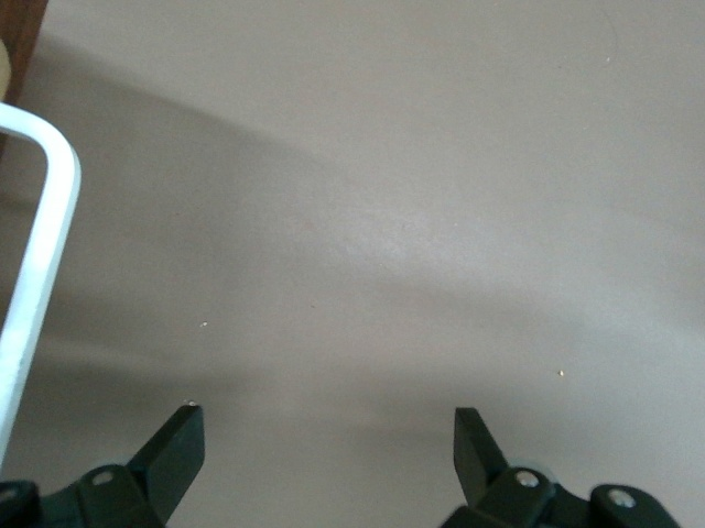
### From the wrist camera view, how far is the handle @ (44, 264) from the fingertips?
11.4 cm

